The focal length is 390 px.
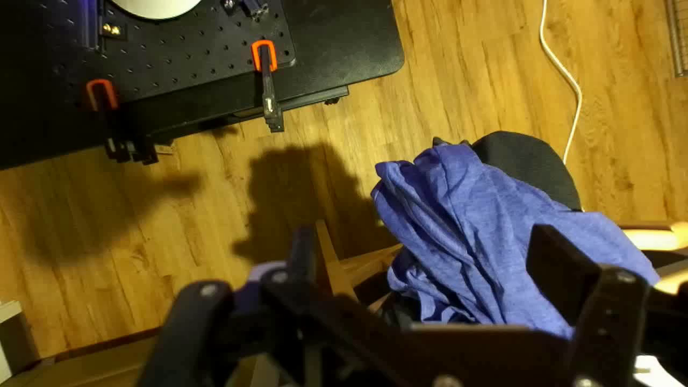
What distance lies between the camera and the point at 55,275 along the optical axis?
1.248 m

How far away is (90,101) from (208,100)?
0.146 metres

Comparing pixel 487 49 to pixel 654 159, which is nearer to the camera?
pixel 487 49

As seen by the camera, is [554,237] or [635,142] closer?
[554,237]

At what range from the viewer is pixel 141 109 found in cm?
52.9

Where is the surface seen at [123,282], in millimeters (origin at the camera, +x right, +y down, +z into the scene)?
(-721, 285, 1275)

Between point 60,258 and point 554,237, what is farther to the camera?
point 60,258

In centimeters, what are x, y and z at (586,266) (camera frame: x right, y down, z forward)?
(7.6, 2.3, 12.5)

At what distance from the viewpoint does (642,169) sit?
1.452m

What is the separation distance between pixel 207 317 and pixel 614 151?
5.525ft

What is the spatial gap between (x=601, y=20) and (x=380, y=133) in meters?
0.889

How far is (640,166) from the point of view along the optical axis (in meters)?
1.450

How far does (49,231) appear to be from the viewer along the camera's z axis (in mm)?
1236

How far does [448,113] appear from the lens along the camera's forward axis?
135.0 centimetres

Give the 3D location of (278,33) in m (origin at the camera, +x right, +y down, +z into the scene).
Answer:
(-0.093, -0.218, 0.532)

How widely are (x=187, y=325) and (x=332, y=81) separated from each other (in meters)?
0.500

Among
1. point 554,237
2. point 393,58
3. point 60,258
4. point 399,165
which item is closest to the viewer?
point 554,237

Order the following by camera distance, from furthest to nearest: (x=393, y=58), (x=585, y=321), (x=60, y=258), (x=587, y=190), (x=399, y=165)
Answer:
(x=587, y=190)
(x=60, y=258)
(x=393, y=58)
(x=399, y=165)
(x=585, y=321)

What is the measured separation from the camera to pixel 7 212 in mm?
1216

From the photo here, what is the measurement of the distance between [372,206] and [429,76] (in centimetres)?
48.1

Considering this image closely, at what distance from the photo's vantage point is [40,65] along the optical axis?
0.505m

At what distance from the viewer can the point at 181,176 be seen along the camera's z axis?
126.9cm

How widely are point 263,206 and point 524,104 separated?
0.969 meters
